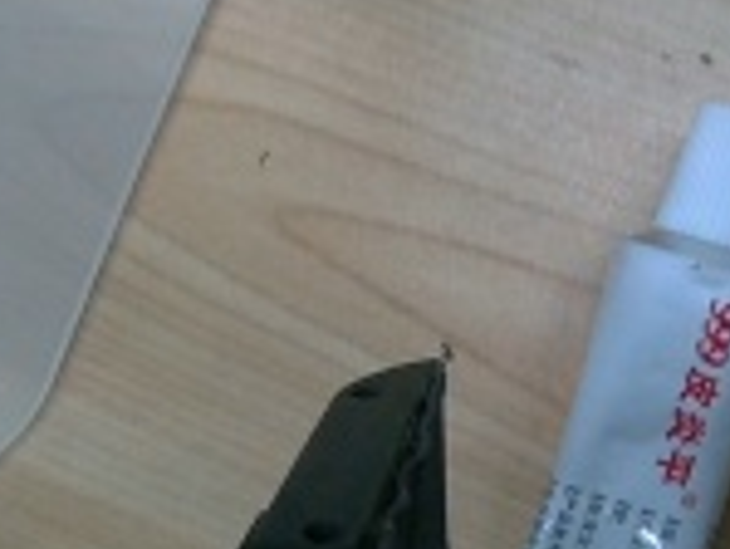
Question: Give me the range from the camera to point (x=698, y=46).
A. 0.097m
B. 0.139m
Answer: B

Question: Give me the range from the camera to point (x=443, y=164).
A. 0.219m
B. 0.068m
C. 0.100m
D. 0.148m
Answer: D

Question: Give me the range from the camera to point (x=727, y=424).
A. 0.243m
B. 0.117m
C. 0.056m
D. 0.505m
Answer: B

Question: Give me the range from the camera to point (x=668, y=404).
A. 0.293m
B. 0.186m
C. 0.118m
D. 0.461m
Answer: C

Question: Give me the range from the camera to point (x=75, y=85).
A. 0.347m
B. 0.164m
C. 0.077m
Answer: B

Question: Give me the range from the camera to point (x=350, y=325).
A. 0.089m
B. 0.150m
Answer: B

